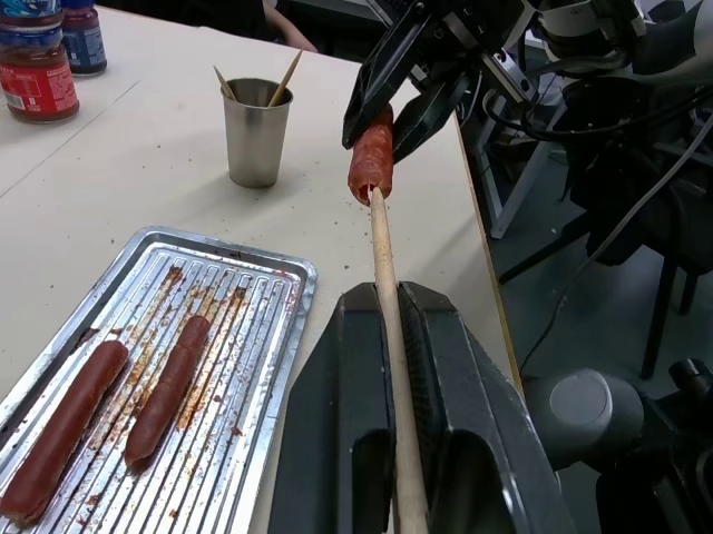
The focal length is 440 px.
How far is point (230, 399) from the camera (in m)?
0.268
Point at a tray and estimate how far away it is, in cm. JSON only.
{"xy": [172, 275], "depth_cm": 33.0}
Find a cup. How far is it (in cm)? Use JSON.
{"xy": [256, 127], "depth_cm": 39.6}
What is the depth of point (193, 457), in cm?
24.3
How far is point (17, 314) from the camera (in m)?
0.284
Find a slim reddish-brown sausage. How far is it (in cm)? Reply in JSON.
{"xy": [368, 177], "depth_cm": 15.0}
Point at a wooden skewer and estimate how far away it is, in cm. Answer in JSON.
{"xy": [412, 505], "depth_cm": 6.4}
